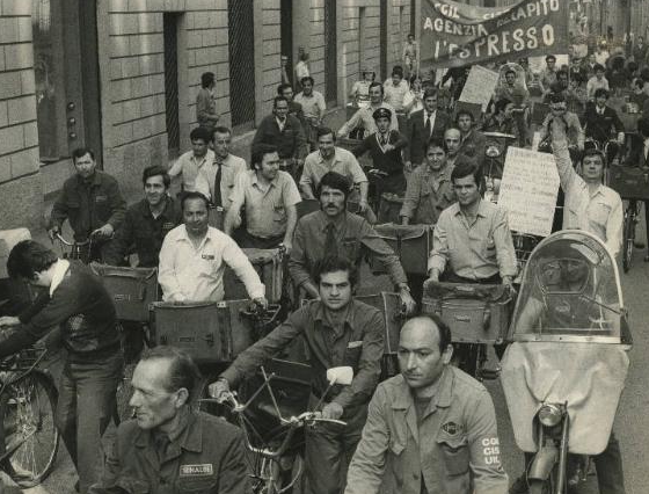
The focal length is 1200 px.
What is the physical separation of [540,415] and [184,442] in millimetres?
2466

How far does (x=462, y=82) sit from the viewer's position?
26.4 m

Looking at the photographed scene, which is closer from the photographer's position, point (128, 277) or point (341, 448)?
point (341, 448)

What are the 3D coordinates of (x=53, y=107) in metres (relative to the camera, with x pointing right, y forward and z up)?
(-3.84, 16.99, 1.98)

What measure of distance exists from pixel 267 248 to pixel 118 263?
135 cm

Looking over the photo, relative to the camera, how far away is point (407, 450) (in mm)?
4902

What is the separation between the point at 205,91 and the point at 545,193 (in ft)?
32.4

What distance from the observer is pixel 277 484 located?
5.96m

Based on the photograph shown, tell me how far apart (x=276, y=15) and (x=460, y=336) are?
70.8 feet

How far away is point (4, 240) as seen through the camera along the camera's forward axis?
29.5ft

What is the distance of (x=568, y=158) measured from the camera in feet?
32.4

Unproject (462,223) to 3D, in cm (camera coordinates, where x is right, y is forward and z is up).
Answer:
(100, 866, 17)

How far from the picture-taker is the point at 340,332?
640 centimetres

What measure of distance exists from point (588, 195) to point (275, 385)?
14.6 ft

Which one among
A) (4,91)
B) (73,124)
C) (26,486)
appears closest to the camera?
(26,486)

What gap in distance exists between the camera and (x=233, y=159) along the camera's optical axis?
468 inches

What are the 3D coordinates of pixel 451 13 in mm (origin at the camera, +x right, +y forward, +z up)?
(1502, 14196, 2763)

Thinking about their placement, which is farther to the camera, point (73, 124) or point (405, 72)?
point (405, 72)

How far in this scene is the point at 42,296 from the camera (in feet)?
21.4

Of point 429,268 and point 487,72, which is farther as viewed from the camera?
point 487,72

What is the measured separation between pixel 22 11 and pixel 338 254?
7.54 m

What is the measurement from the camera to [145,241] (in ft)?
30.5

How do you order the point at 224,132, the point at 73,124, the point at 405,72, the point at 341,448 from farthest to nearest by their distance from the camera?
the point at 405,72, the point at 73,124, the point at 224,132, the point at 341,448
